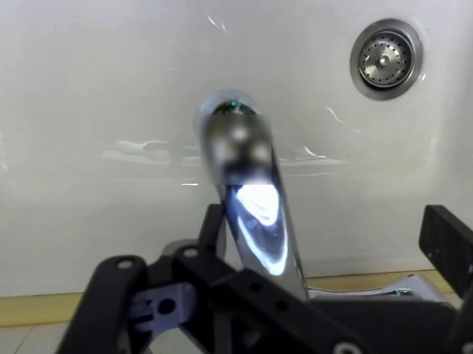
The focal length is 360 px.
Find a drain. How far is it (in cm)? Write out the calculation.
Pixel: (387, 54)
Opposite edges: (386, 19), (386, 99)
Span in pixels = 99 - 19 = 80 px
Actual span: about 10.8 cm
Distance from the camera = focal length * actual span / span in pixels = 360 * 10.8 / 80 = 48.6 cm
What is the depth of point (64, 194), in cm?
48.6
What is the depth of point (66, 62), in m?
0.448
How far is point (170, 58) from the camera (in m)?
0.466
